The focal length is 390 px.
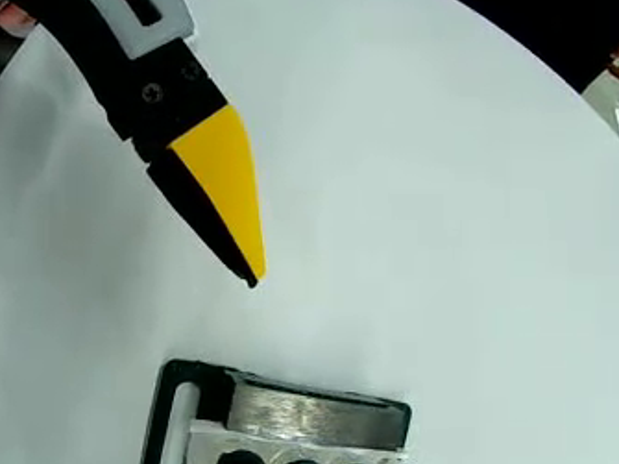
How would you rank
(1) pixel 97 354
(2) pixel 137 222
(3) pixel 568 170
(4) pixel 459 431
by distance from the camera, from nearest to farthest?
1. (1) pixel 97 354
2. (2) pixel 137 222
3. (4) pixel 459 431
4. (3) pixel 568 170

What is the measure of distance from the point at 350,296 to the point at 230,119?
0.140 meters

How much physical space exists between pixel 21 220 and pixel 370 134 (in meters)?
0.216

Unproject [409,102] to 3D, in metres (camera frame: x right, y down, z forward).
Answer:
(0.075, -0.096, 0.272)

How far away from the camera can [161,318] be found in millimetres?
178

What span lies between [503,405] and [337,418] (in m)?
0.158

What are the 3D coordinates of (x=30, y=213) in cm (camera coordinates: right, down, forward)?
(-14.6, -1.4, 16.9)

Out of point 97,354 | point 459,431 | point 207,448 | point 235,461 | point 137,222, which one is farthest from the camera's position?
point 459,431

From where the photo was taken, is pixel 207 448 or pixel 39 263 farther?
pixel 39 263

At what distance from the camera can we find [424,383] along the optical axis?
0.706 ft

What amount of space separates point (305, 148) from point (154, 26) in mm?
151

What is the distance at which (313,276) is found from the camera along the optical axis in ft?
0.689

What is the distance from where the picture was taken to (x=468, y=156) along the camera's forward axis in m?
0.277

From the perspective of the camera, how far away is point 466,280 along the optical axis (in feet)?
0.804

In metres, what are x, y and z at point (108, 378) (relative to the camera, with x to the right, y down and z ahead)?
(-0.096, 0.070, 0.161)

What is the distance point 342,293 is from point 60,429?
0.167 metres

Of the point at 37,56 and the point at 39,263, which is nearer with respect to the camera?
the point at 39,263

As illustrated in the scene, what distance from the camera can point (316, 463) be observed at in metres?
0.121

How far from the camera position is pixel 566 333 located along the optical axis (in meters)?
0.273

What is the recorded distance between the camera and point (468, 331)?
23.5 cm

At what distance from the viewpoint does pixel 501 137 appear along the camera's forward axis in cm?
30.0

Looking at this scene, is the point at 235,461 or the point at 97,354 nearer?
the point at 235,461

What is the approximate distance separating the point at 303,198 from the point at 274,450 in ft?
0.443
